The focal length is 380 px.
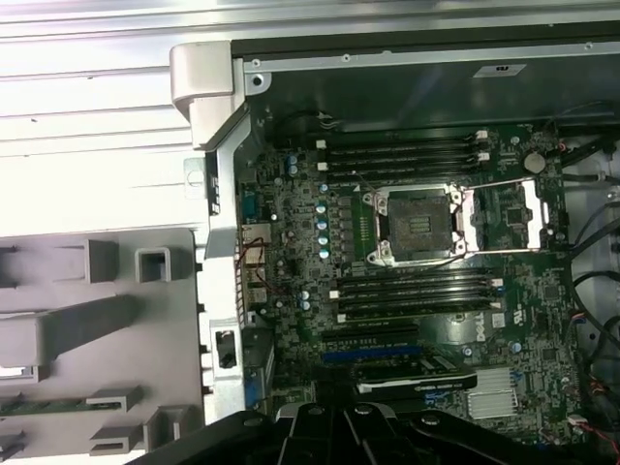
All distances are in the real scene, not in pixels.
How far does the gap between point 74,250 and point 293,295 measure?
21.5cm

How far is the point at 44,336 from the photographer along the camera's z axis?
22.8cm

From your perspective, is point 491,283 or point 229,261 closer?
point 229,261

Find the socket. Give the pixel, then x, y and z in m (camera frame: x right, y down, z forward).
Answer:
(417, 226), at (0.100, -0.010, 0.358)

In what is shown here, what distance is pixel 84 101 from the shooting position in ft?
1.236

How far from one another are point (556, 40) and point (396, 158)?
0.162m

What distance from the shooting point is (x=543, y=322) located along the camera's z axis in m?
0.360

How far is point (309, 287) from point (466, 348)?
15.8cm

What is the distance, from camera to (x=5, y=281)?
362mm

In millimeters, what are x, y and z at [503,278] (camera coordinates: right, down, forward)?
(183, 39, 361)

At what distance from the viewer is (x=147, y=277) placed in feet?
1.110

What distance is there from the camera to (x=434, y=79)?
257 mm

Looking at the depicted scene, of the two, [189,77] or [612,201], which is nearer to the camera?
[189,77]

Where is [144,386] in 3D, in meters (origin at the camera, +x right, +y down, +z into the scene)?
(-0.157, 0.142, 0.362)

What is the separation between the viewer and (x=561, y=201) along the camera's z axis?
36.4cm

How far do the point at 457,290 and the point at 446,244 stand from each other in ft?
0.144

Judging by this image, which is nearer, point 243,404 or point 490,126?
point 243,404

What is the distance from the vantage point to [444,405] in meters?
0.355
